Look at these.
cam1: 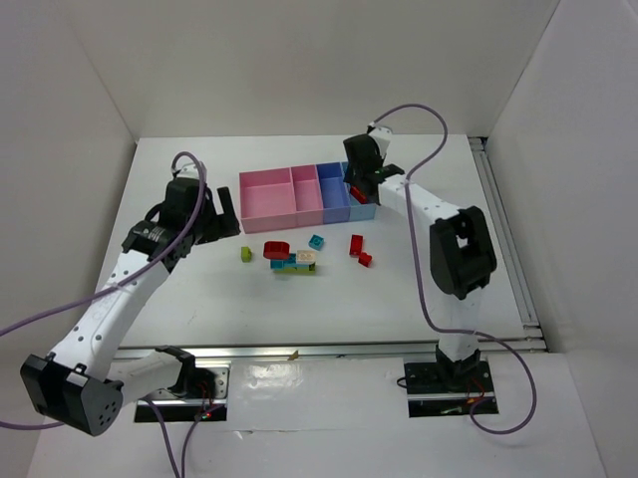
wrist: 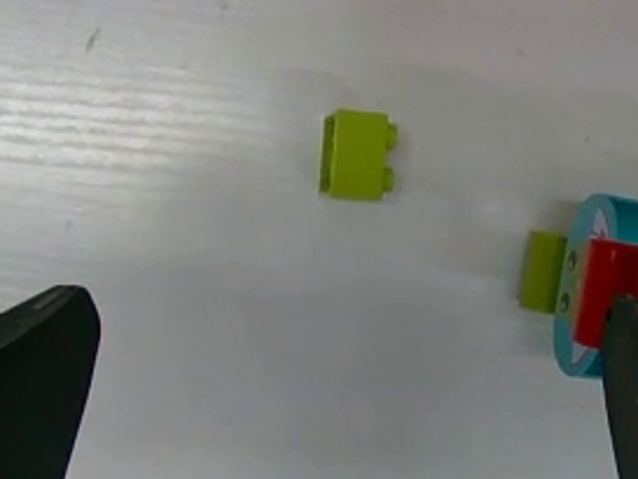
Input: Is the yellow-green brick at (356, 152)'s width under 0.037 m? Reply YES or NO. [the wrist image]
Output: YES
